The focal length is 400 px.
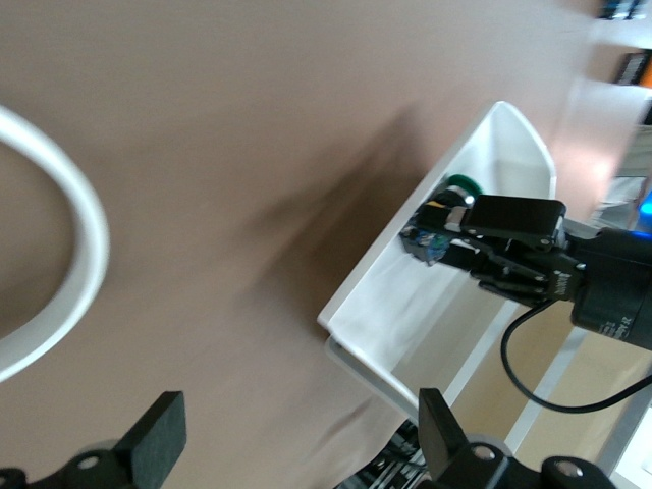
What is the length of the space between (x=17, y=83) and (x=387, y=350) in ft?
1.254

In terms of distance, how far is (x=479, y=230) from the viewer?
307 millimetres

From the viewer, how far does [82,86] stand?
20.5cm

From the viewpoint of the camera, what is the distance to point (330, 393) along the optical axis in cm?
56.6

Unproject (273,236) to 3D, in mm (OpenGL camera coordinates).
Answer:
(-49, 11, -349)

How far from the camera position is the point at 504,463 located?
100mm

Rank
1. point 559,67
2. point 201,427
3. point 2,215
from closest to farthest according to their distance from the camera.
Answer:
point 2,215
point 201,427
point 559,67

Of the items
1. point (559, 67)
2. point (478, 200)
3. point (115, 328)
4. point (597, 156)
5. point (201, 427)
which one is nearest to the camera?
point (115, 328)

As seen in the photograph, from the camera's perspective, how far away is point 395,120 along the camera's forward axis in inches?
15.51

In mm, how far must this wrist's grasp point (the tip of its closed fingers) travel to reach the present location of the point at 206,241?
175

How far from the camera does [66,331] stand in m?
0.235

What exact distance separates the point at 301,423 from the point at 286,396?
8.3 centimetres

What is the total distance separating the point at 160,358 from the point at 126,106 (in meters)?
0.197

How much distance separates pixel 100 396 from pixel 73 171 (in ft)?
0.603

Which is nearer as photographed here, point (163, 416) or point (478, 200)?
point (163, 416)

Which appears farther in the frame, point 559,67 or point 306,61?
point 559,67

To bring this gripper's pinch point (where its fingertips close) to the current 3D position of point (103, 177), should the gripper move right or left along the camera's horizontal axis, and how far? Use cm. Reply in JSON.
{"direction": "left", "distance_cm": 12.3}

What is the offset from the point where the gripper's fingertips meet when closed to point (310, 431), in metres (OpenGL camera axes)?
(-0.017, -0.203, -0.408)

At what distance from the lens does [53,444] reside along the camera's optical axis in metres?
0.287

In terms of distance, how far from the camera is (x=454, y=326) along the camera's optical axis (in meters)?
0.452

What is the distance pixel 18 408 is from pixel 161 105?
0.716ft

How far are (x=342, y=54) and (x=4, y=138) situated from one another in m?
0.233

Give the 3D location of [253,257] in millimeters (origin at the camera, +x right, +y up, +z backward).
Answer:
(-66, -7, -342)

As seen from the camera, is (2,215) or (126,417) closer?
(2,215)

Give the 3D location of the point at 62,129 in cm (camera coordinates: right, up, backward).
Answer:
(-14.1, 6.3, -20.8)

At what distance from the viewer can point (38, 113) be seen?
19.8 cm

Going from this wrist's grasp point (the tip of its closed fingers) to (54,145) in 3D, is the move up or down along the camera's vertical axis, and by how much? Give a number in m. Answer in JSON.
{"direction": "up", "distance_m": 0.115}
